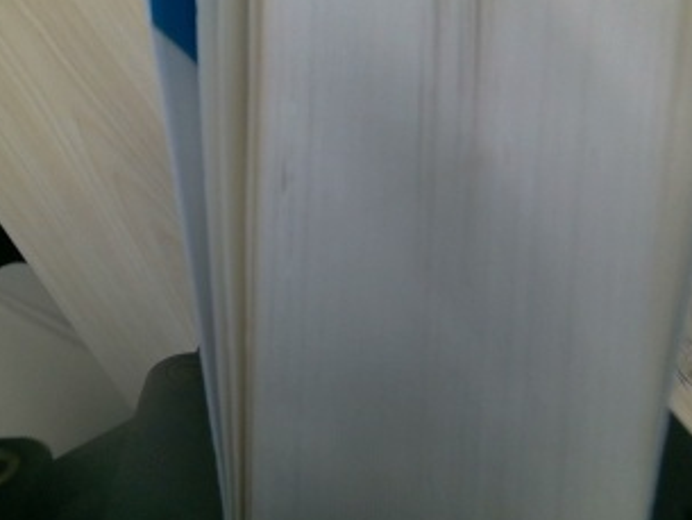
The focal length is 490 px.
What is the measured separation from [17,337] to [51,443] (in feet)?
0.262

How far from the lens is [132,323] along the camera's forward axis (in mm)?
275

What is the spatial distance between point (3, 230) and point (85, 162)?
0.244 m

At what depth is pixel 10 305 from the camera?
0.354 m

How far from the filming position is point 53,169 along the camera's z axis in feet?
0.901

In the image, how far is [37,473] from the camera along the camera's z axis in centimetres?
6.0

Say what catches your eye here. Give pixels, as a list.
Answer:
- white page block [461,273]

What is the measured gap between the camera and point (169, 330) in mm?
276

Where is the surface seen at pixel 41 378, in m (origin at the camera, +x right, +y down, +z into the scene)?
(-0.213, 0.083, 0.332)

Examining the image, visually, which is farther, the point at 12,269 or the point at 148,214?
the point at 12,269

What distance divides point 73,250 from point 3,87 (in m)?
0.104

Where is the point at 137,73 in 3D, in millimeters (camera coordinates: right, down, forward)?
(-121, -108, 278)

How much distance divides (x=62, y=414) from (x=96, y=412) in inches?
0.93

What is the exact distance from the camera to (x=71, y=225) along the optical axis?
0.275m

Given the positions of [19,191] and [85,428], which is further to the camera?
[85,428]

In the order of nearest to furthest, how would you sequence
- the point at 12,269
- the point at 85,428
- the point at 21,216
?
the point at 21,216
the point at 85,428
the point at 12,269

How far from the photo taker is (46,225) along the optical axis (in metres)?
0.274

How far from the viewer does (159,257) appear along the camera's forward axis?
0.909 ft
